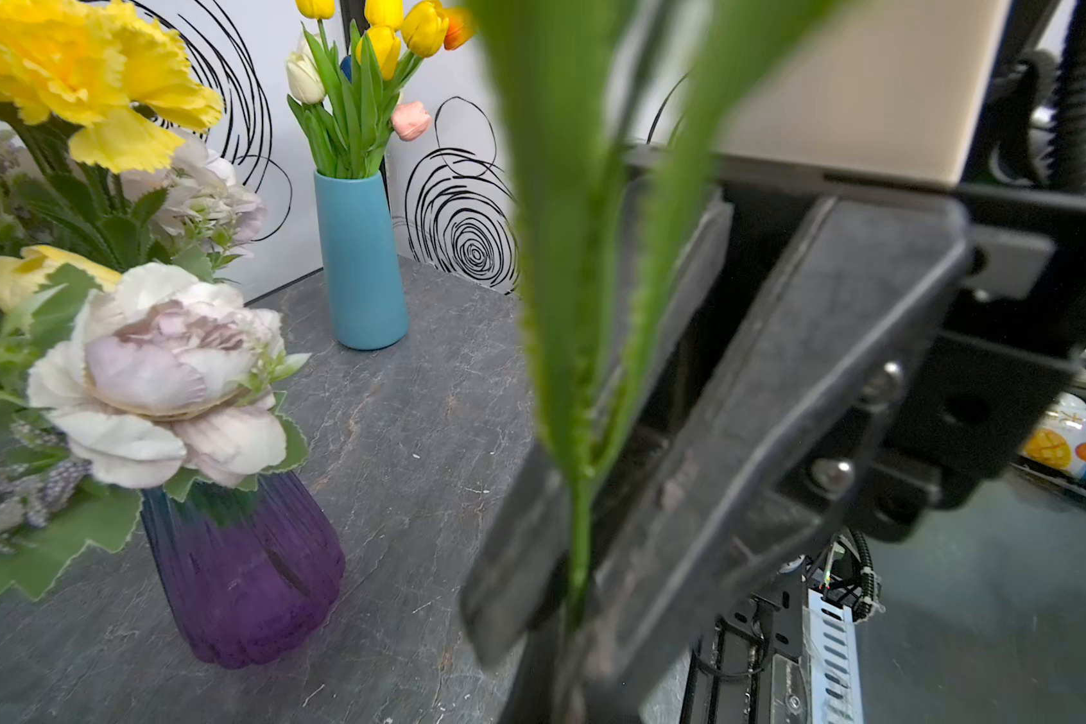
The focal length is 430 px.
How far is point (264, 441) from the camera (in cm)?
15.1
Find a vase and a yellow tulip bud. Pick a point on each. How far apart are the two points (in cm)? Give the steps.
Vase: at (248, 556), depth ≈ 27.3 cm
Yellow tulip bud: at (423, 29), depth ≈ 36.7 cm
Gap in the image plane ≈ 38.5 cm
Depth gap = 36.7 − 27.3 = 9.4 cm
Straight-line distance = √(gap in the image plane² + depth gap²) = √(38.5² + 9.4²) = 39.6 cm
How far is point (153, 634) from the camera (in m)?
0.325
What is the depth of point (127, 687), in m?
0.300
